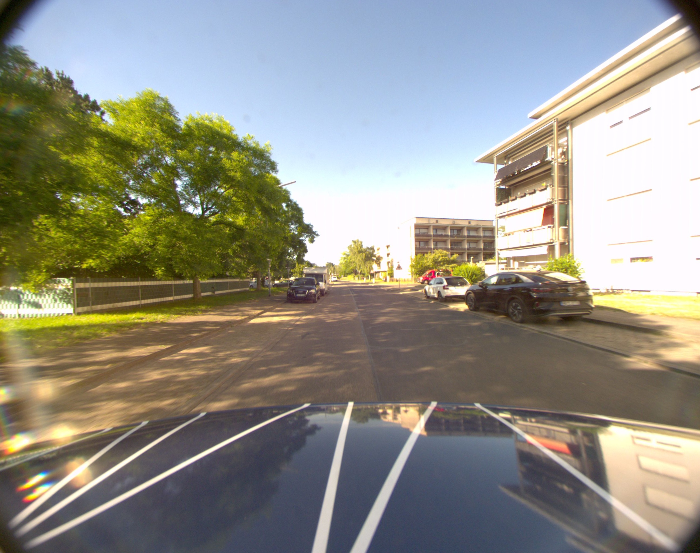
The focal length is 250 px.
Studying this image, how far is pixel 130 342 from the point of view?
625 cm

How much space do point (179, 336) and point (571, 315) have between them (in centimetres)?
1077

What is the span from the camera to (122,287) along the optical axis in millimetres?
12072

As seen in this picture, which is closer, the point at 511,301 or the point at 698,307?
the point at 511,301

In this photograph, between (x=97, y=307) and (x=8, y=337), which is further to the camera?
(x=97, y=307)

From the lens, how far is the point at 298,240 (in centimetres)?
2240

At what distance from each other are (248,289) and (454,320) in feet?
78.8

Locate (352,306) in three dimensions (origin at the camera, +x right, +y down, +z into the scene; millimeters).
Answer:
(54, 1506, 13707)

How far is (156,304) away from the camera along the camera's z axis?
1426cm

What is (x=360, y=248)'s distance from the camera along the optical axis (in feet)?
228

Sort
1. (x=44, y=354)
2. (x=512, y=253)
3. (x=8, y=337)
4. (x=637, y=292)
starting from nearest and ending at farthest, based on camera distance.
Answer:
1. (x=44, y=354)
2. (x=8, y=337)
3. (x=637, y=292)
4. (x=512, y=253)

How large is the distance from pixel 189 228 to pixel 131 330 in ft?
13.5

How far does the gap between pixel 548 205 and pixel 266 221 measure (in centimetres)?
1946

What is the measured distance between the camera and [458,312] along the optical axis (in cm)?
1125

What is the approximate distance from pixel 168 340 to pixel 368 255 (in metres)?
64.1

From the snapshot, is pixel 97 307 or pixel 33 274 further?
pixel 97 307

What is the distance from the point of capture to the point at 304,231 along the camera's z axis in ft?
76.6

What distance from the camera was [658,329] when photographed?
614 centimetres

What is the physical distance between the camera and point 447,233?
53.0 meters

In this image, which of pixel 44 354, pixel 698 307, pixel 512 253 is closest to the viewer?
pixel 44 354

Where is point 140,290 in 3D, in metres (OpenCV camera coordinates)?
(-11.24, 0.63, 13.08)

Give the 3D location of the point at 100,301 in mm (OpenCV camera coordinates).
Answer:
(-11153, 989, 10937)

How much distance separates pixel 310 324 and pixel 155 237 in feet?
22.6
